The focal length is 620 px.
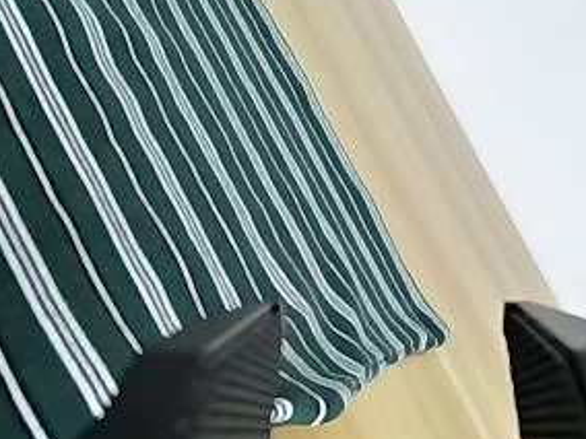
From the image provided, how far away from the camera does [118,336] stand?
194 mm

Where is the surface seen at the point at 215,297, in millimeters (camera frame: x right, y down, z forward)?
(-30, 30, 242)

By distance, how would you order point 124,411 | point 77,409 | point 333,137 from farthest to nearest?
point 333,137 > point 77,409 > point 124,411

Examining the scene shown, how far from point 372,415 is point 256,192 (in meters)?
0.124

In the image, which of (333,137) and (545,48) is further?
(545,48)

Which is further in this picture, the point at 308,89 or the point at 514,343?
the point at 308,89

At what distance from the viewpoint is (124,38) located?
294 mm

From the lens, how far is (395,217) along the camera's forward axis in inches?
17.40

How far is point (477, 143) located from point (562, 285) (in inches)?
6.84

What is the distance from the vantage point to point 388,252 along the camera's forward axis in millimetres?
405

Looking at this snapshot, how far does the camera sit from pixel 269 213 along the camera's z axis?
0.317 metres

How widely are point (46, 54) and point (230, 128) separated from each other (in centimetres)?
10.5

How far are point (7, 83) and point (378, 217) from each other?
0.849 ft

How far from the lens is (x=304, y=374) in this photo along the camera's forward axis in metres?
0.266

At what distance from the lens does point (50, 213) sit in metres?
0.202

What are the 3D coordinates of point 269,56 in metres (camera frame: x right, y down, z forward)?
(-0.014, -0.104, 0.414)

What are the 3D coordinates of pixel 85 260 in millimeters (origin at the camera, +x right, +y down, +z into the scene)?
(-65, 13, 202)

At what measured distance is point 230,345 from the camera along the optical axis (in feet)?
0.255

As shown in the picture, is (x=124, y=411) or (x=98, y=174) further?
(x=98, y=174)

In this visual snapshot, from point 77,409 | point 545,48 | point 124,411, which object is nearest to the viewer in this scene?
point 124,411

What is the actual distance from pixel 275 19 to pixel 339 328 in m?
0.243

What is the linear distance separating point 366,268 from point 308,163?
0.073 meters

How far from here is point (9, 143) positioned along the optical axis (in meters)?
0.204
